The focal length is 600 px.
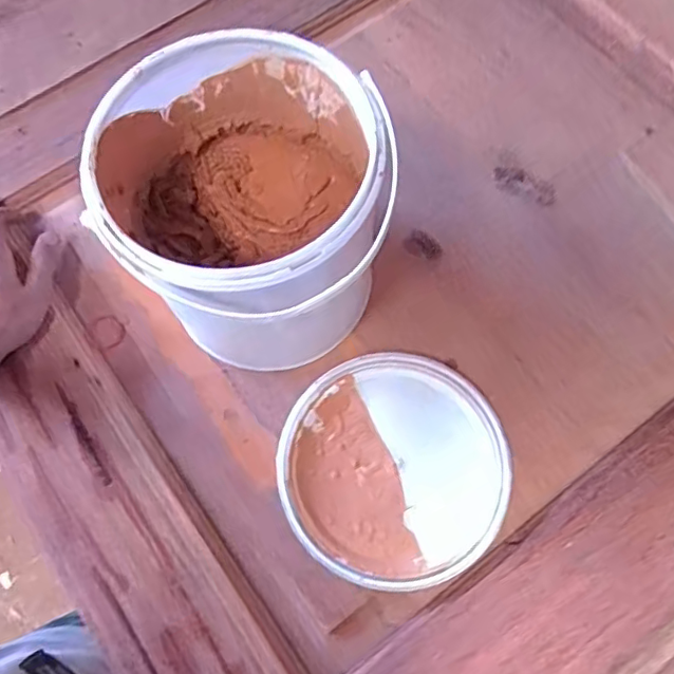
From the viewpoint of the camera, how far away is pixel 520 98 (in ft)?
1.940

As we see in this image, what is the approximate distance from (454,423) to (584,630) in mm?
171

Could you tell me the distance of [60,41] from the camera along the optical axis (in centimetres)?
62.4

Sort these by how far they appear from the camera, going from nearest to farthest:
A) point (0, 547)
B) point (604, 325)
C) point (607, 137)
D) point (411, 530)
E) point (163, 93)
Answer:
point (163, 93) < point (411, 530) < point (604, 325) < point (607, 137) < point (0, 547)

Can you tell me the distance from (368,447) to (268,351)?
0.114 metres

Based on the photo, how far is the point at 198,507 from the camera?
1.551ft

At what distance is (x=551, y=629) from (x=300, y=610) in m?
0.182

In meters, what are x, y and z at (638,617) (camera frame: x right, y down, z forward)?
(0.217, 0.202, 0.430)

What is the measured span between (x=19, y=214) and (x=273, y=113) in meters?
0.276

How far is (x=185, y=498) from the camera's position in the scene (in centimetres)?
47.5

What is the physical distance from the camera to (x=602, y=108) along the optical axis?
0.584 metres

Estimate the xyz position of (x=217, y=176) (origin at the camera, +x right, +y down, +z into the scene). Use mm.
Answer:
(-93, -124, 460)

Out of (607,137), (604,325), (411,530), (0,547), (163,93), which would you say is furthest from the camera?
(0,547)

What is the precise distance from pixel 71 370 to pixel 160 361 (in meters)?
0.072

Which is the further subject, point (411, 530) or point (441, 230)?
point (441, 230)

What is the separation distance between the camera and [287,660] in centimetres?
43.0

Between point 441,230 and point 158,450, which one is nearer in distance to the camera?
point 158,450

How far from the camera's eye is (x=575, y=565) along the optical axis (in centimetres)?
44.2

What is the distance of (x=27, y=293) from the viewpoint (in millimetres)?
505

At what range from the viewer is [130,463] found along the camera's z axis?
478mm

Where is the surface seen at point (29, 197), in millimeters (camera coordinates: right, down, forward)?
(-291, -132, 563)

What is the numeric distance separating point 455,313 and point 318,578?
0.247 metres

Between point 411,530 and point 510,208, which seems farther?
point 510,208
